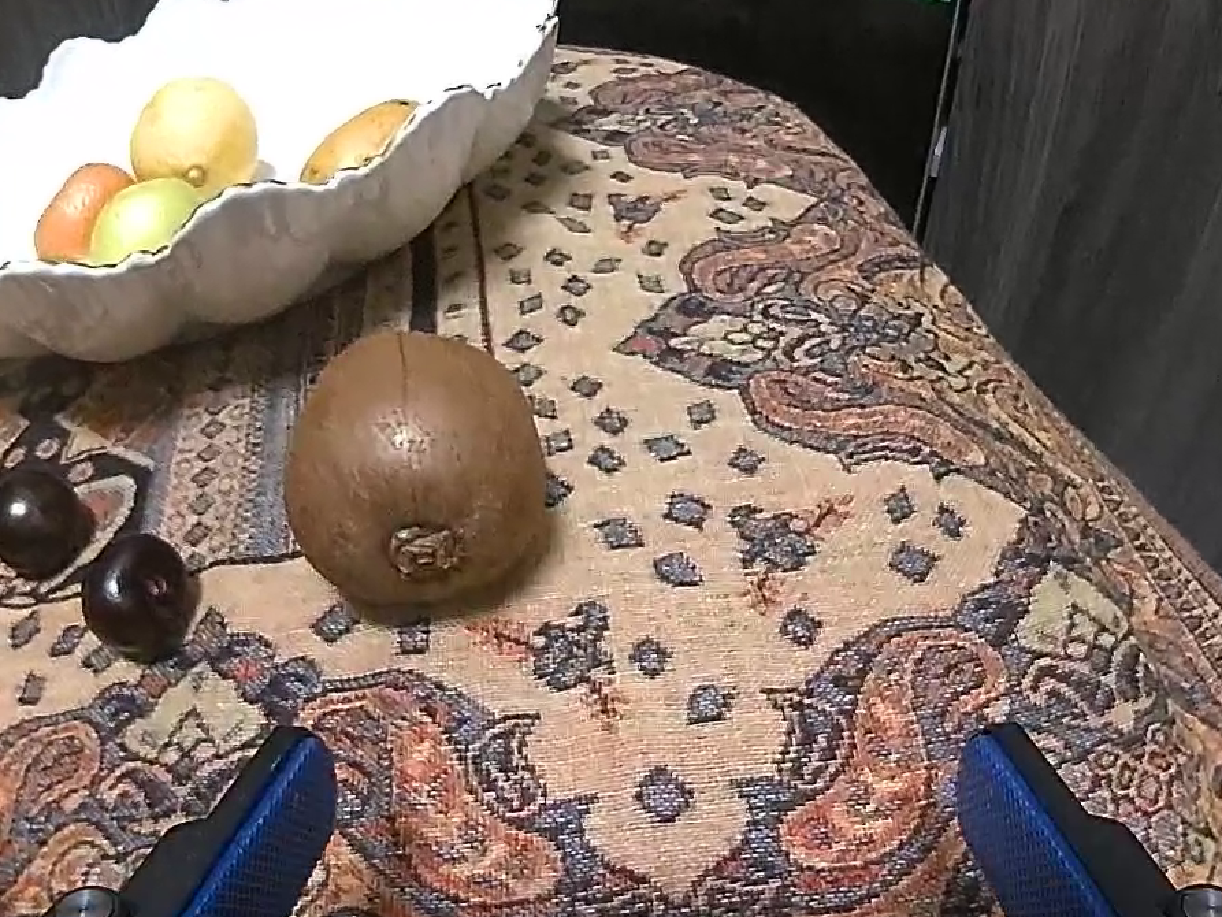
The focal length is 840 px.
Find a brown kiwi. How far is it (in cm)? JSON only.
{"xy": [415, 482], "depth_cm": 15.3}
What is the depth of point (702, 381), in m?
0.230
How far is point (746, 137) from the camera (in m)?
0.329
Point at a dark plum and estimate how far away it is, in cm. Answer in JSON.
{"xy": [141, 587], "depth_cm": 16.4}
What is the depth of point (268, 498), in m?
0.204
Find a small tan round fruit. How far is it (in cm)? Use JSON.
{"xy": [195, 130], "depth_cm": 25.5}
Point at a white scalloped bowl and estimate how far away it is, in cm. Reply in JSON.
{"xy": [308, 49], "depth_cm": 34.7}
